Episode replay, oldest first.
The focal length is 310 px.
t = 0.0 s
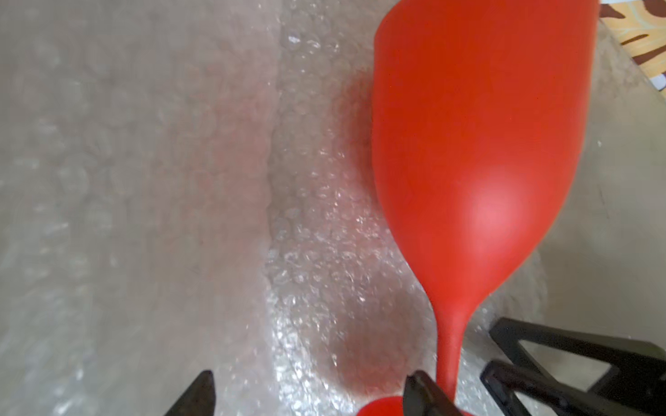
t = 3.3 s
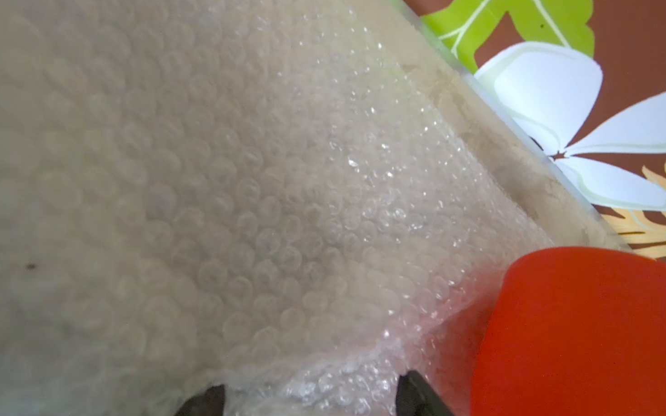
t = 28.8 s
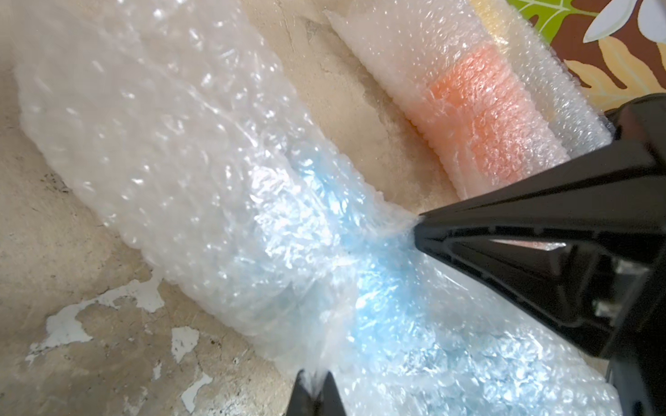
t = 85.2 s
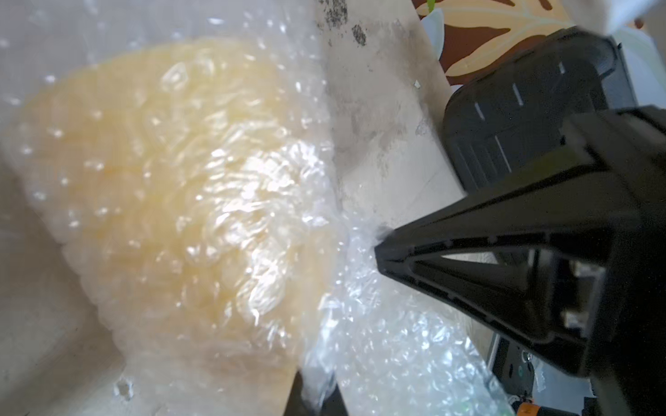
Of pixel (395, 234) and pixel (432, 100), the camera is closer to pixel (395, 234).
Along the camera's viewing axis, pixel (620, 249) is 8.6 cm out.
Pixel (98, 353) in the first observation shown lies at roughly 10.7 cm from the camera.
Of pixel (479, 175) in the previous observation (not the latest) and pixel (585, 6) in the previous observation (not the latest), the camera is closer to pixel (479, 175) in the previous observation (not the latest).
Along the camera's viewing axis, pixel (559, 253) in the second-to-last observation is 14.2 cm out.
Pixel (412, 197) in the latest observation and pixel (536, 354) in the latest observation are 19.1 cm apart.
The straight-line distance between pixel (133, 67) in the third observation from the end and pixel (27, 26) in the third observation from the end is 2.6 cm.
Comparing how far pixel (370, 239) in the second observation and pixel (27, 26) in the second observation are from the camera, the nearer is pixel (27, 26) in the second observation.
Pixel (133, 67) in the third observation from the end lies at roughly 9.5 cm from the camera.
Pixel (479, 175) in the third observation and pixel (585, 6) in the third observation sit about 37.0 cm from each other.
